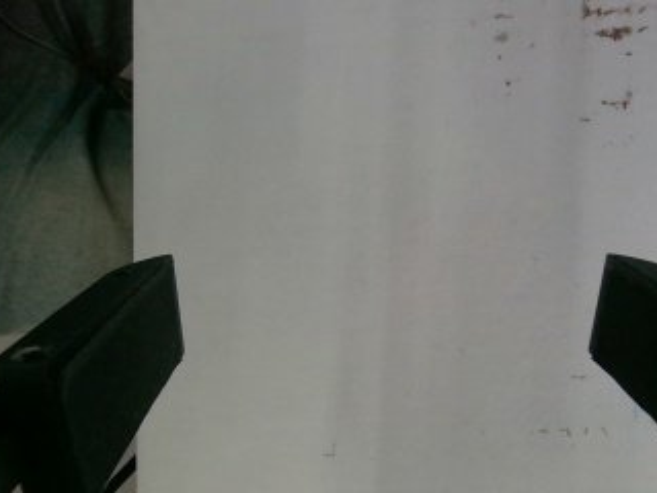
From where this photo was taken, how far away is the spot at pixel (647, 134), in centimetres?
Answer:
Close to 21 cm.
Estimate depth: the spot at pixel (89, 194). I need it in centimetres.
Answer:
Approximately 34 cm.
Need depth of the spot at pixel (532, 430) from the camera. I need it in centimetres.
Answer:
About 22 cm from the camera.
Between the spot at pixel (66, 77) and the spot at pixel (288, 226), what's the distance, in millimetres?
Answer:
Roughly 286 mm in a straight line.
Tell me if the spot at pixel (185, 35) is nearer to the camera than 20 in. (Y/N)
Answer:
Y
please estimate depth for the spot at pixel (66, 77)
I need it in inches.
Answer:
15 in or so.
